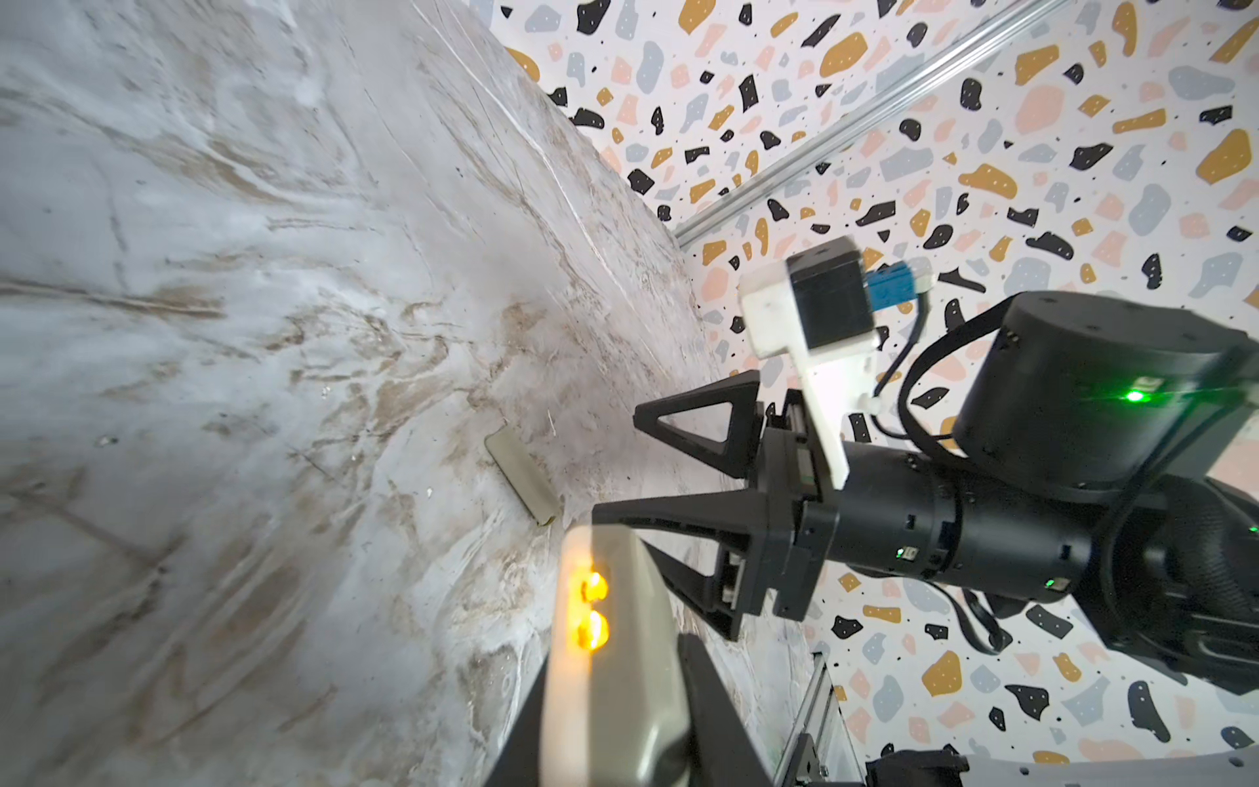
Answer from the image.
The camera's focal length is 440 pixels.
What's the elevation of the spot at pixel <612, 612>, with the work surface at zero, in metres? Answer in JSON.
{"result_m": 0.136}
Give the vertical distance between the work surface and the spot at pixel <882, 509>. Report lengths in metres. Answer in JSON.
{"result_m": 0.172}
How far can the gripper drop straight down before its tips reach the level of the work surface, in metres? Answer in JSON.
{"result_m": 0.118}
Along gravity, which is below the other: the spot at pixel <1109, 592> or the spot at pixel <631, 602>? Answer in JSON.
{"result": "spot at pixel <631, 602>"}
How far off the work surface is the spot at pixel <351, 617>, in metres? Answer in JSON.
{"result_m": 0.000}
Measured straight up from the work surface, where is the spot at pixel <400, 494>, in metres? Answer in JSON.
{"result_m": 0.000}
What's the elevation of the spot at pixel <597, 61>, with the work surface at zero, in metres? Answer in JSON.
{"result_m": 0.055}
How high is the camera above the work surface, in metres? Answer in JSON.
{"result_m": 0.180}
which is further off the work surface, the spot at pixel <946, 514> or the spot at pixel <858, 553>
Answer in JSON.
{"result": "spot at pixel <946, 514>"}
